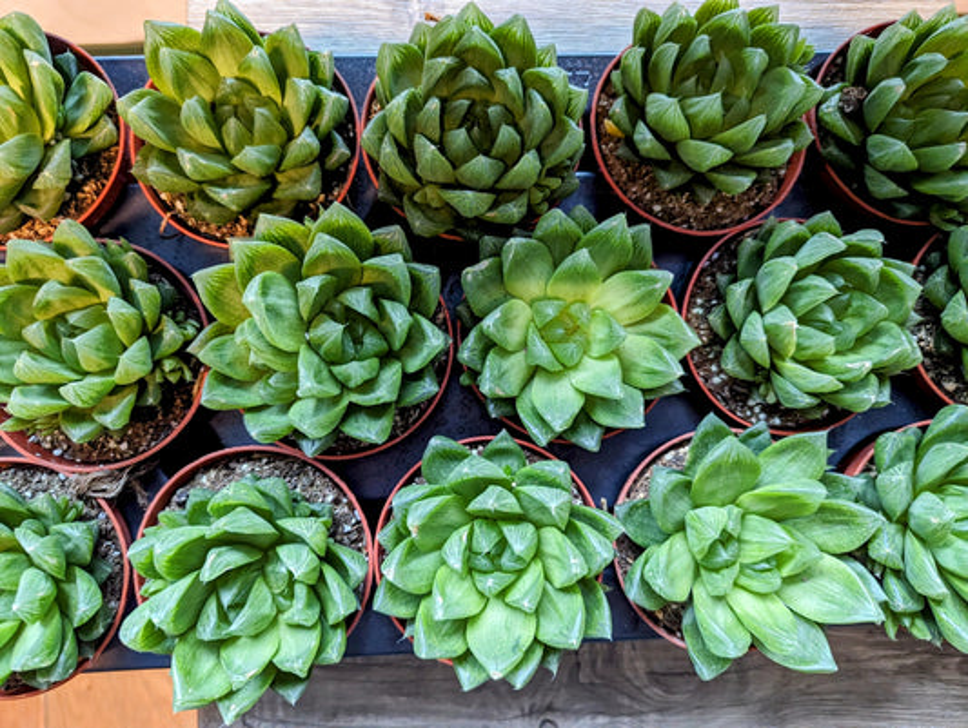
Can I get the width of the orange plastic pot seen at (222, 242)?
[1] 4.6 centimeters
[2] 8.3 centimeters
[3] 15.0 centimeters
2
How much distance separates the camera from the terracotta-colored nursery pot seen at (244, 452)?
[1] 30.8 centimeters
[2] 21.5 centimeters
1
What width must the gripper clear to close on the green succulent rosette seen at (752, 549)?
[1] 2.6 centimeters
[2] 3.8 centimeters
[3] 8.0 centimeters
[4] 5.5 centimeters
3
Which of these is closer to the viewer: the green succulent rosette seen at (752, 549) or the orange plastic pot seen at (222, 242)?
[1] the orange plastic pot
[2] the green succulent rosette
2
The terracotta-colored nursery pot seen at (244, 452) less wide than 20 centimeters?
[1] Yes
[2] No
1
